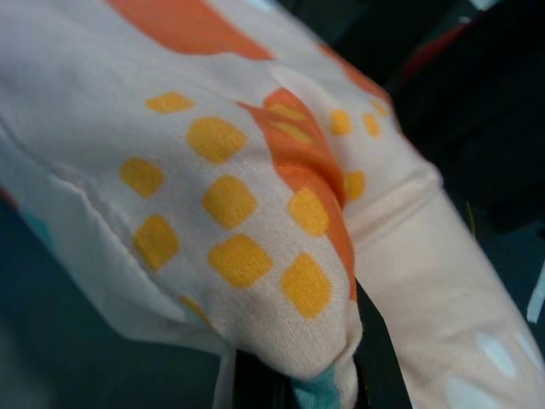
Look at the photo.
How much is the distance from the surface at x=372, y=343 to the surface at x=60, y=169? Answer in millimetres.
Best guess: 75 millimetres.

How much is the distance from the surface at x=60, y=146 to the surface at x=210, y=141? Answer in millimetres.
Best guess: 36 millimetres.

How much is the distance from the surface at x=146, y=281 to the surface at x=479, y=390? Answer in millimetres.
Best guess: 105 millimetres.

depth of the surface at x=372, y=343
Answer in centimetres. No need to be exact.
The surface at x=372, y=343 sits about 7 centimetres away.

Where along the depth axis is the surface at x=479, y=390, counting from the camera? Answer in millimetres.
It's roughly 106 millimetres from the lens.

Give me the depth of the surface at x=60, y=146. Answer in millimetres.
Approximately 75 millimetres.

